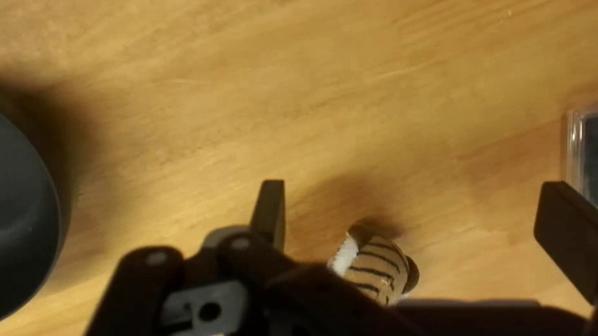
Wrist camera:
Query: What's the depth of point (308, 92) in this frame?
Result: I'd estimate 0.342 m.
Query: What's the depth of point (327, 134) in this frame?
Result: I'd estimate 0.354 m.
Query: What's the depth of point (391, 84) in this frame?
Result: I'd estimate 0.344 m.
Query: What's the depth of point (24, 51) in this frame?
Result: I'd estimate 0.322 m.
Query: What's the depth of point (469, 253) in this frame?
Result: I'd estimate 0.397 m.
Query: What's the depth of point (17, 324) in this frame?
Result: I'd estimate 0.392 m.
